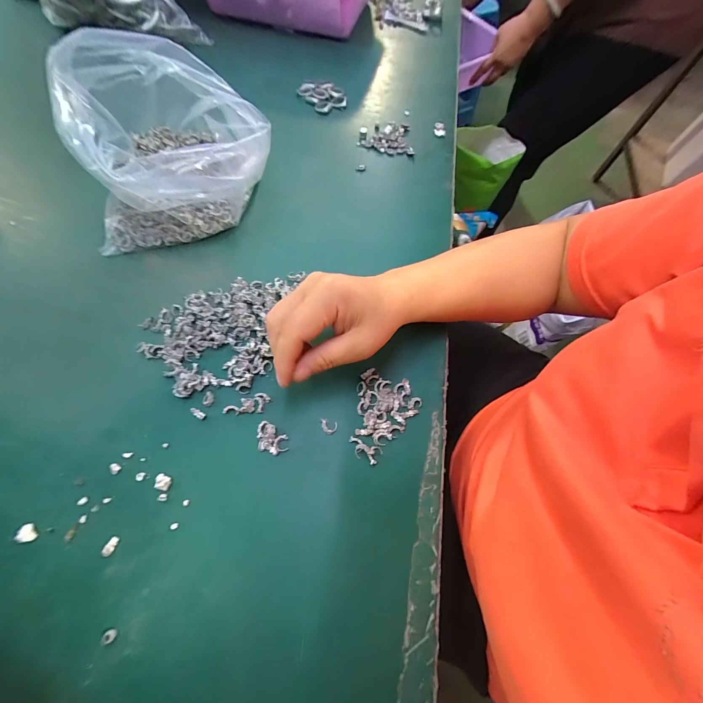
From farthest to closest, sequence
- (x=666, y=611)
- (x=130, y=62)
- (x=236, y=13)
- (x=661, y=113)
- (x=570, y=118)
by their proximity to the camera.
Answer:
1. (x=661, y=113)
2. (x=570, y=118)
3. (x=236, y=13)
4. (x=130, y=62)
5. (x=666, y=611)

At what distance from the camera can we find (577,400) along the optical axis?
20.9 cm

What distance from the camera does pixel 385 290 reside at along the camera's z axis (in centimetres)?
24.0

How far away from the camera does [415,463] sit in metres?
0.254

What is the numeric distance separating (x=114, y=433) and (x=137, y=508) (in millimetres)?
63

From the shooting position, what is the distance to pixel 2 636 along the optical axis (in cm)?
19.7

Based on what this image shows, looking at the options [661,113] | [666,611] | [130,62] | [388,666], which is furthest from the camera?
[661,113]

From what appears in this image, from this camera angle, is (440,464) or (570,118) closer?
(440,464)

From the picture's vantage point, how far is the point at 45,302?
0.306 metres

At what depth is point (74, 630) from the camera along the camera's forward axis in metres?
0.200

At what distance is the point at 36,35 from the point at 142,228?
23.97 inches

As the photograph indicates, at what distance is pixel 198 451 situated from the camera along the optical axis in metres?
0.249

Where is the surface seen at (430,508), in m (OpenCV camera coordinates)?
(0.060, 0.120, 0.241)

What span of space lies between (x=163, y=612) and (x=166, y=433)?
0.387ft

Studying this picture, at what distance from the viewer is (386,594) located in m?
0.220

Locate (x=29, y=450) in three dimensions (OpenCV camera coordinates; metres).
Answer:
(-0.250, 0.077, 0.245)

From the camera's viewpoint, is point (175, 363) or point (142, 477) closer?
point (142, 477)

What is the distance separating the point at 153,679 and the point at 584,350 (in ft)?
1.155

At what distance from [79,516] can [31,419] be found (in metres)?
0.094

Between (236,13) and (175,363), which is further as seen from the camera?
(236,13)

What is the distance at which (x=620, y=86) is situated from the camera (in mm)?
684

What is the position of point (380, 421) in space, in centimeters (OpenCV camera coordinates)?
(2.4, 5.8, 26.5)

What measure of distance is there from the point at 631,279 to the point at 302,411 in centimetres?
26.3
